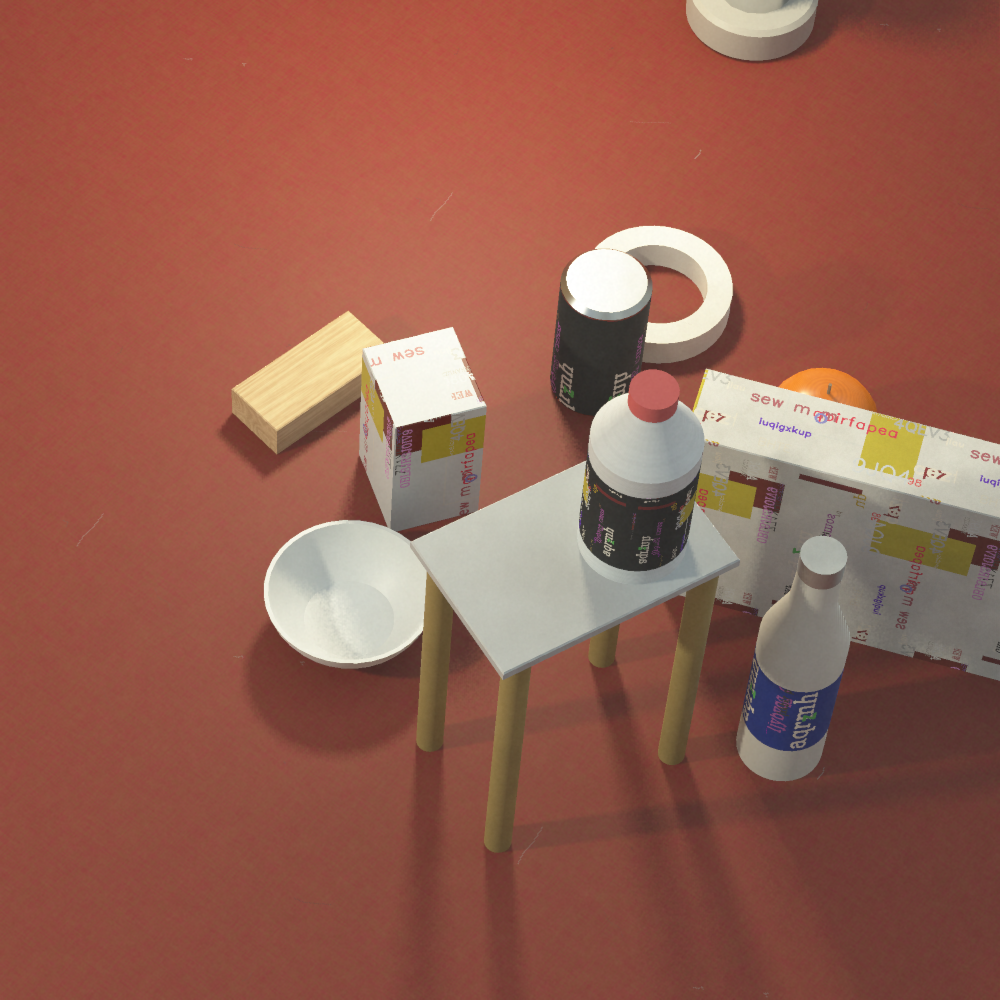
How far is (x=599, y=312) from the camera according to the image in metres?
2.344

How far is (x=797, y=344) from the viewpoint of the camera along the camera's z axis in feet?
8.175

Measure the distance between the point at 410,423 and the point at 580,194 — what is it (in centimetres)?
36.9

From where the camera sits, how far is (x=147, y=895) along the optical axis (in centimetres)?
219.3

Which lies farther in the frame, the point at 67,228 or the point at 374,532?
the point at 67,228

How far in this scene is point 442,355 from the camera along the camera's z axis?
7.570 ft

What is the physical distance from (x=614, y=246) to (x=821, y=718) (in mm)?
465

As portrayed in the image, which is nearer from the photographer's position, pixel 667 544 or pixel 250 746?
pixel 667 544

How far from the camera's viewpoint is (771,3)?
103.69 inches

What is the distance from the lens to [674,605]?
7.706ft

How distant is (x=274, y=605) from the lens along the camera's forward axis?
2.299 metres

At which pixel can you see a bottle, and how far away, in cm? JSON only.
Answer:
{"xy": [797, 669], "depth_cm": 215.6}

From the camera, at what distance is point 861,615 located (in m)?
2.310

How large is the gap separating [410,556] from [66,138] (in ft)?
1.607

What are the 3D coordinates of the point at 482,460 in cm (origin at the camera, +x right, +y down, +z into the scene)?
(-1.3, -2.9, 241.4)

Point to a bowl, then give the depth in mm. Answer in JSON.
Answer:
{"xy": [347, 593], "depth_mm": 2335}

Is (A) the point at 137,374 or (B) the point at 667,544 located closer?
(B) the point at 667,544

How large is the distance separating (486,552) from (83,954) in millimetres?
384

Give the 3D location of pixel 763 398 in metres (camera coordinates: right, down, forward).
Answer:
(0.177, -0.068, 2.227)
